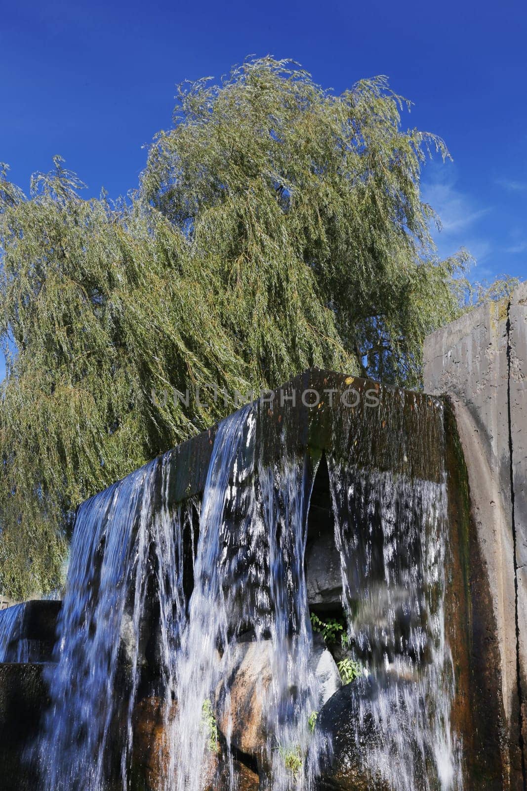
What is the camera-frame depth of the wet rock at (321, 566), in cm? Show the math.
Edge pixels: (322, 535), (328, 605)
True size parallel to the image plane ≈ 36.5 cm
Size in pixels = √((328 − 322)² + (605 − 535)²) = 70 px
Focal length ≈ 700 px
Distance = focal length × true size / size in pixels = 700 × 36.5 / 70 = 365.0 cm
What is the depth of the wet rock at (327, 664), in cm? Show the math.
Edge pixels: (313, 632), (330, 698)
True size parallel to the image plane ≈ 35.2 cm
Size in pixels = √((330 − 313)² + (698 − 632)²) = 68 px
Distance = focal length × true size / size in pixels = 700 × 35.2 / 68 = 362.4 cm
